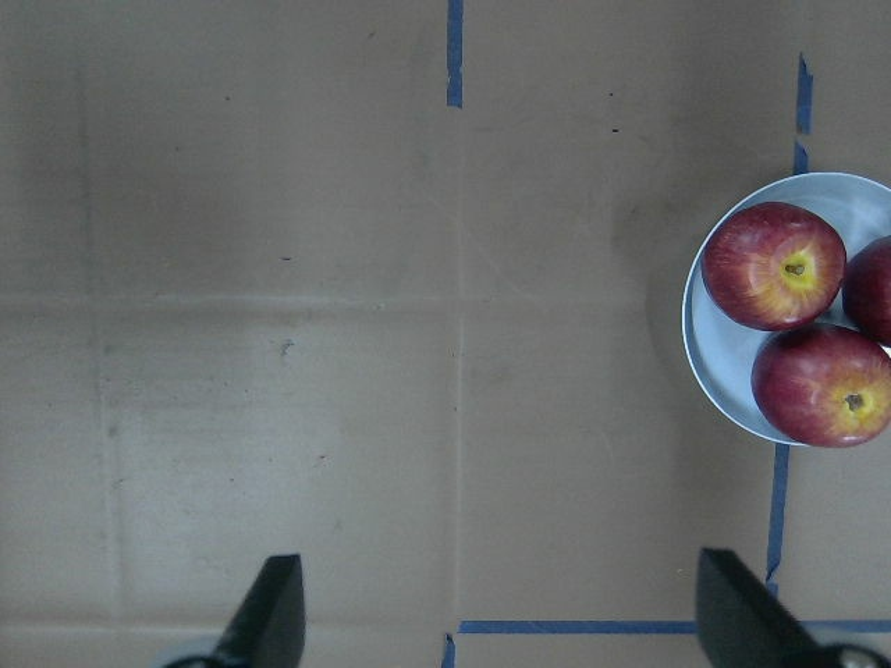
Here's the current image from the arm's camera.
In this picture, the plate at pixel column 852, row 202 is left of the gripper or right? Right
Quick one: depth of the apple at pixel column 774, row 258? 37.5 cm
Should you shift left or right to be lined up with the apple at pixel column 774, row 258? Right
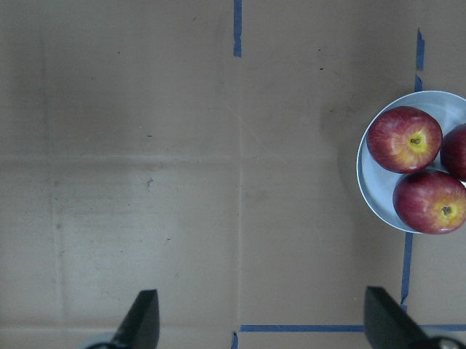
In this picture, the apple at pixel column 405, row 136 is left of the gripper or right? Right
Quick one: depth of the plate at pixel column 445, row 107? 43.3 cm
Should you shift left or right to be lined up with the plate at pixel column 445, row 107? Right
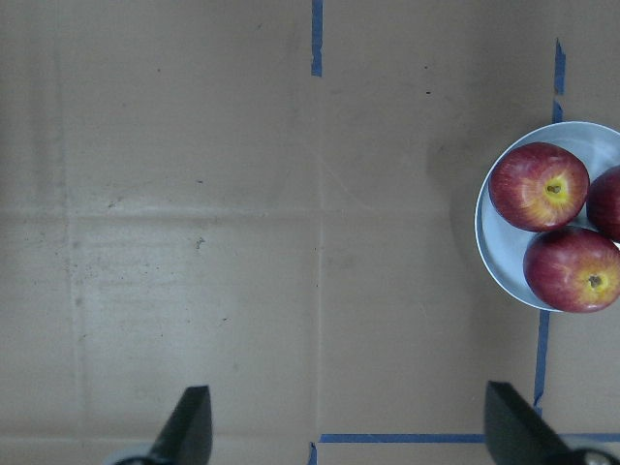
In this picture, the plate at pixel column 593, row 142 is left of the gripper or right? Right
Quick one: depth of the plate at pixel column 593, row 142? 43.2 cm
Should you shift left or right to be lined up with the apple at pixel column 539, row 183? Right
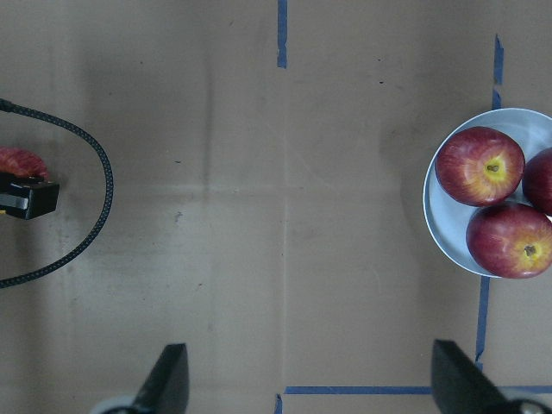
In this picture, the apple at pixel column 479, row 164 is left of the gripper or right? Right
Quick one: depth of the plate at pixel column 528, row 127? 43.2 cm
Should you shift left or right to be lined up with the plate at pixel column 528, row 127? Right
